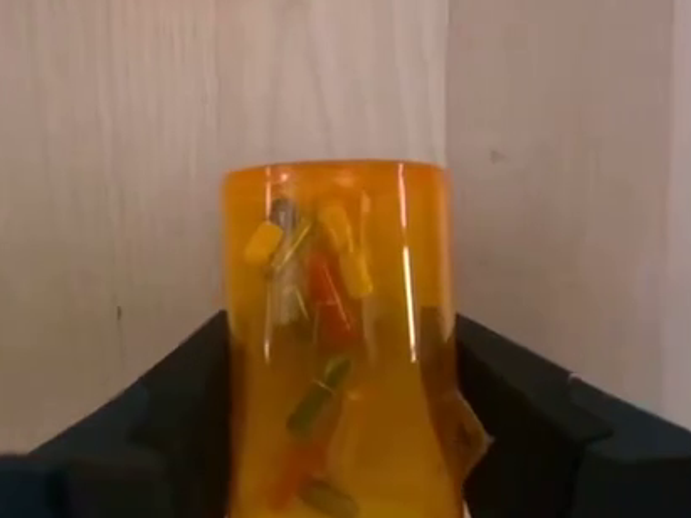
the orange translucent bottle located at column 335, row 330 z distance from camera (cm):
8
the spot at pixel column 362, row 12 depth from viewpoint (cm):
11
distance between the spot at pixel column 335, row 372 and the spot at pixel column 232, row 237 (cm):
3
